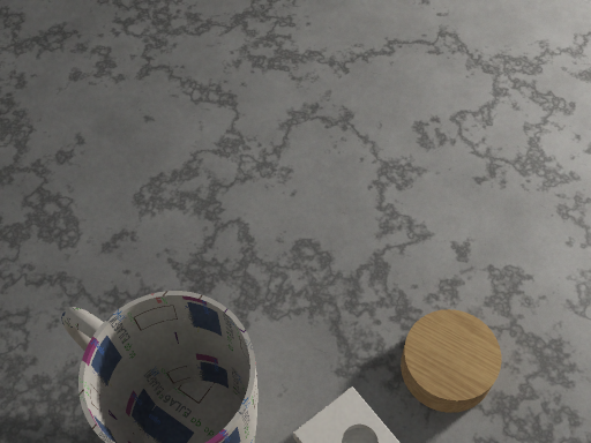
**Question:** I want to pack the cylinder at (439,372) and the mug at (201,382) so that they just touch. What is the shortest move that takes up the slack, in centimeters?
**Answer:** Around 8.9 centimeters.

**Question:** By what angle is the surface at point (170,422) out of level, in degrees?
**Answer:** Around 0°.

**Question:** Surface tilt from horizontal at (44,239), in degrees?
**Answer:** Around 0°.

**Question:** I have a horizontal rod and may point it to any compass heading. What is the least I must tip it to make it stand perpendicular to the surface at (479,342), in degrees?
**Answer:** Around 90°.

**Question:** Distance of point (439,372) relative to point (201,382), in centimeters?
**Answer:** Around 13.9 centimeters.

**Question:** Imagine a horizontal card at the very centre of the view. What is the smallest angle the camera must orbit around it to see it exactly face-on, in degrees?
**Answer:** Around 31°.

